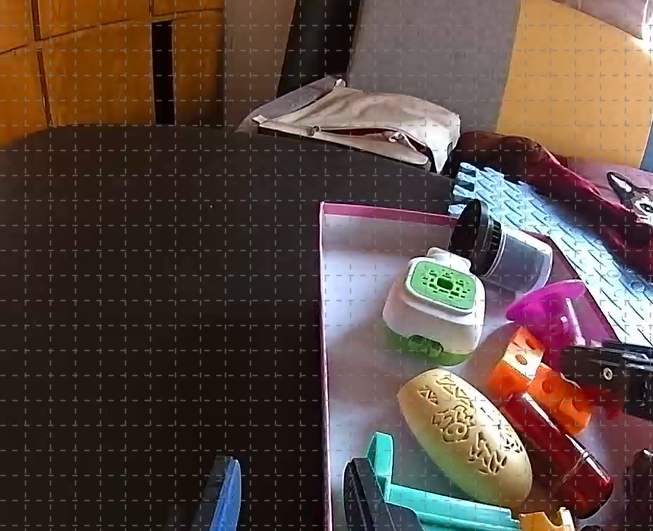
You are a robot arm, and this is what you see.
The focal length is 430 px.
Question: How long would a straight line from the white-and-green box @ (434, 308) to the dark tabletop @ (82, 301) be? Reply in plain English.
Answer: That's roughly 0.229 m.

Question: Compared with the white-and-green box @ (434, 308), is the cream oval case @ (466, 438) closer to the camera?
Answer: Yep

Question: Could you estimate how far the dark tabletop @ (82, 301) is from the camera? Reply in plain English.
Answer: 0.266 m, roughly.

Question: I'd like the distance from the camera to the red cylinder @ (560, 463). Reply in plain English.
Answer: Roughly 0.159 m.

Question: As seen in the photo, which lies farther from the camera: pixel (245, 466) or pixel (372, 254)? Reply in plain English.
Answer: Pixel (372, 254), I'd say.

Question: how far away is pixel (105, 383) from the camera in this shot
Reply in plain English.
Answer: Roughly 0.210 m from the viewpoint.

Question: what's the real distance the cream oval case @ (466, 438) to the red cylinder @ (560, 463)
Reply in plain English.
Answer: Straight line: 0.052 m.

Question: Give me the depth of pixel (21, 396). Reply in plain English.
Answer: That's 0.195 m.

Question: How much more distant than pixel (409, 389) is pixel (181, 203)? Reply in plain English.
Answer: Pixel (181, 203) is farther by 0.202 m.

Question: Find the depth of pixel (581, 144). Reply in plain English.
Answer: Roughly 0.887 m from the viewpoint.

